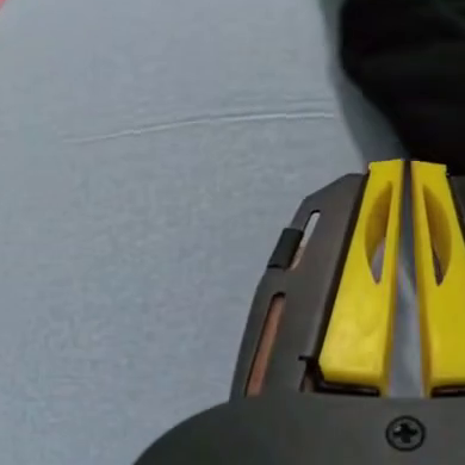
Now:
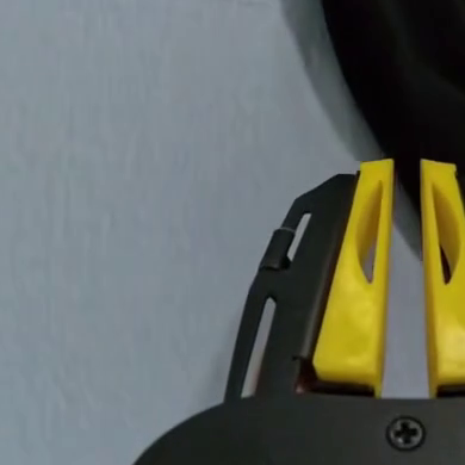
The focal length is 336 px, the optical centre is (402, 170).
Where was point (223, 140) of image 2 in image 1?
[224, 283]
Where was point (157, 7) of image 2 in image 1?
[141, 165]
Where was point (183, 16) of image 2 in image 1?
[165, 167]
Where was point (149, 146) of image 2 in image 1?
[156, 301]
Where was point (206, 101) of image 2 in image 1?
[201, 248]
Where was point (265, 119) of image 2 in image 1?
[262, 253]
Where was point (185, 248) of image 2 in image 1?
[206, 394]
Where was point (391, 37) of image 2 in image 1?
moved
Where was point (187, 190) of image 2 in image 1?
[198, 339]
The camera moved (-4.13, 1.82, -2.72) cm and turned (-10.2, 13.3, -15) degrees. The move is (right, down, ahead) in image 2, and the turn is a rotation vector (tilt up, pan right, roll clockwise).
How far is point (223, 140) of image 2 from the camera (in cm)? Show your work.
Same point in image 1: (224, 283)
Lens distortion: too large to triangulate
Depth ≈ 16.1 cm
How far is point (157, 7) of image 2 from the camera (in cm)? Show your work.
Same point in image 1: (141, 165)
Lens distortion: too large to triangulate
Depth ≈ 14.7 cm
